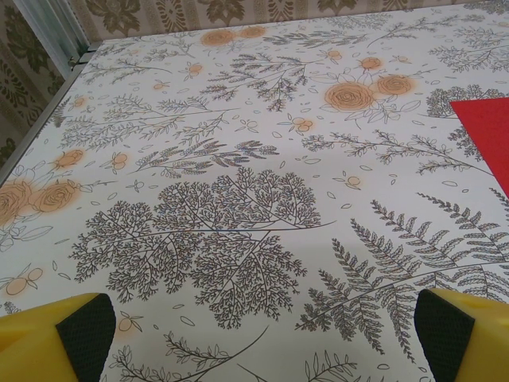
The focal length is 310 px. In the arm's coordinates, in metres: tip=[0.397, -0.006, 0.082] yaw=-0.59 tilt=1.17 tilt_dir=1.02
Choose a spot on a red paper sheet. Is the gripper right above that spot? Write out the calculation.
Red paper sheet: pixel (485, 117)
Where the gripper would land: (276, 358)
Offset right in the image ≈ 0.162 m
Offset up in the image ≈ 0.154 m
Image right, in the arm's axes = (cos(yaw), sin(yaw)) = (cos(-0.59), sin(-0.59)) = (0.831, -0.556)
Image up, in the arm's axes = (-sin(yaw), cos(yaw)) = (0.556, 0.831)
Move = offset right × image right + offset up × image up = 0.162 × (0.831, -0.556) + 0.154 × (0.556, 0.831) = (0.220, 0.038) m
Goal = tip + move = (0.397, -0.006) + (0.220, 0.038) = (0.617, 0.032) m
Distance to move = √(0.220² + 0.038²) = 0.223 m
Lined up (within 0.02 m)? 0.223 ≥ 0.02, so no
